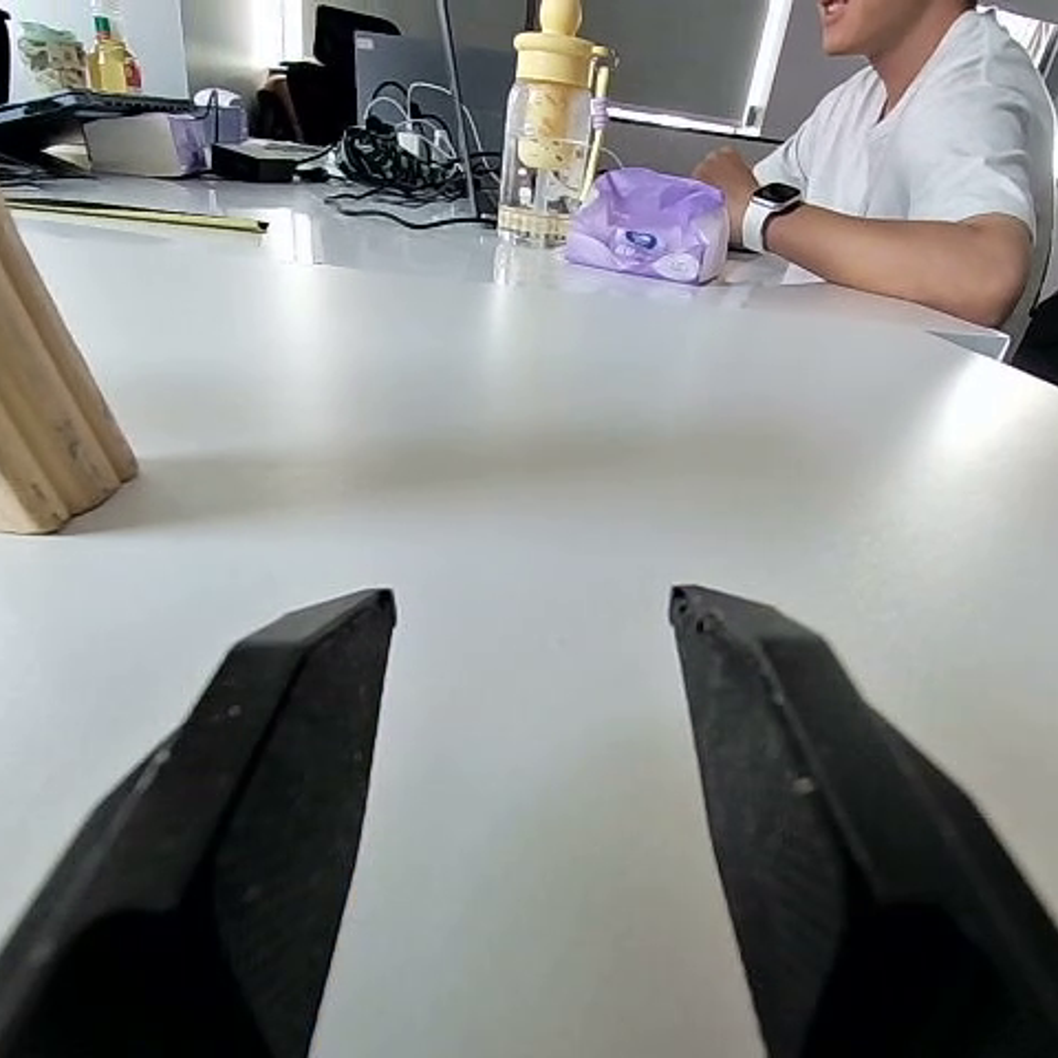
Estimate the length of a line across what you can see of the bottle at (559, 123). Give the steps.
True span: about 9.3 cm
Edges: (507, 118), (601, 127)
Span in the image = sqrt((601 - 507)^2 + (127 - 118)^2) = 94 px
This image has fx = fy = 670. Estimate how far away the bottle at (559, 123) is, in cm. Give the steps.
Distance = focal length * true span / span in the image = 670 * 9.3 / 94 = 66.3 cm
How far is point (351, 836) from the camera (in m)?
0.084
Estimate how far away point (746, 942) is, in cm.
7.2
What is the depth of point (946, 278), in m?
0.694
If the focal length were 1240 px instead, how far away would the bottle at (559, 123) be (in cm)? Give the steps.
Distance = focal length * true span / span in the image = 1240 * 9.3 / 94 = 122.7 cm
